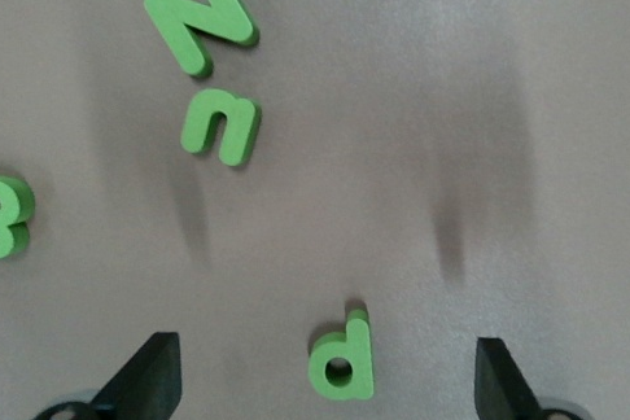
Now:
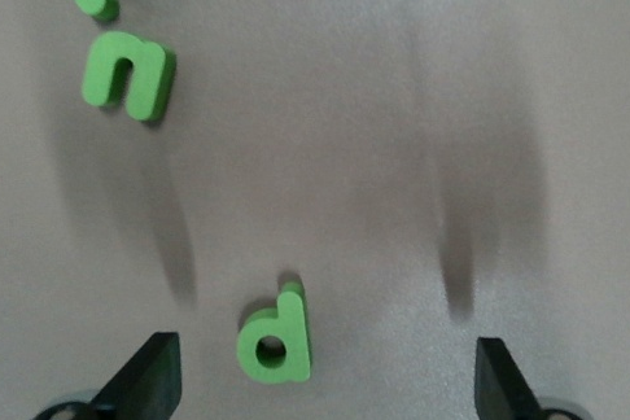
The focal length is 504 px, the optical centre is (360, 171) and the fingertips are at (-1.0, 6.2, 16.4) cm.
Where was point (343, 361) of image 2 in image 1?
[402, 381]
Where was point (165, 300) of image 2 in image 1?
[243, 323]
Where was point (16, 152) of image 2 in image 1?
[117, 190]
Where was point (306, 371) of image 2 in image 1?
[370, 389]
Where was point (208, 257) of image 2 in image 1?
[283, 286]
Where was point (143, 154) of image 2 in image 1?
[229, 194]
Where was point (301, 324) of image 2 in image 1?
[366, 347]
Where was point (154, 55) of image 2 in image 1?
[246, 109]
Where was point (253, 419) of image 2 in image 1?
out of view
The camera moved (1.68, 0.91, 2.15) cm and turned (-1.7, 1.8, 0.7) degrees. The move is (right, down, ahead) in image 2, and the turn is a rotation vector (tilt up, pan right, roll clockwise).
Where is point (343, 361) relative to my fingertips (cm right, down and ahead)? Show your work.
In image 1: (402, 381)
Lens distortion: small
Corrected for the turn = (402, 381) rotated by (1.7, -1.8, -0.7) degrees = (388, 363)
Disparity in x = 388 - 343 = 45 px
Pixels from centre = 388 - 360 = 28 px
Depth = (focal length * move right - pixels from centre * move ahead) / disparity = (504 * 1.68 - 28 * 2.15) / 45 = (846.72 - 60.2) / 45 = 786.52 / 45 = 17.5 cm
Right of the camera = (x - centre x) * depth / focal length = (343 - 360) * 17.5 / 504 = -0.6 cm
Down from the camera = (y - centre y) * depth / focal length = (361 - 171) * 17.5 / 504 = 6.6 cm
Offset = (right, down, depth) - fingertips = (-0.6, 6.6, 17.5) - (-1.0, 6.2, 16.4) = (0.4, 0.4, 1.1) cm
Is that point where the fingertips would close? maybe
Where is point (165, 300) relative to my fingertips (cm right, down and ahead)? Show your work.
In image 1: (243, 323)
Lens distortion: small
Corrected for the turn = (243, 323) rotated by (1.7, -1.8, -0.7) degrees = (229, 309)
Disparity in x = 229 - 165 = 64 px
Pixels from centre = 229 - 360 = -131 px
Depth = (focal length * move right - pixels from centre * move ahead) / disparity = (504 * 1.68 - (-131) * 2.15) / 64 = (846.72 - (-281.65)) / 64 = 1128.37 / 64 = 17.6 cm
Right of the camera = (x - centre x) * depth / focal length = (165 - 360) * 17.6 / 504 = -6.8 cm
Down from the camera = (y - centre y) * depth / focal length = (300 - 171) * 17.6 / 504 = 4.5 cm
Offset = (right, down, depth) - fingertips = (-6.8, 4.5, 17.6) - (-1.0, 6.2, 16.4) = (-5.8, -1.7, 1.2) cm
Is that point where the fingertips would close? no
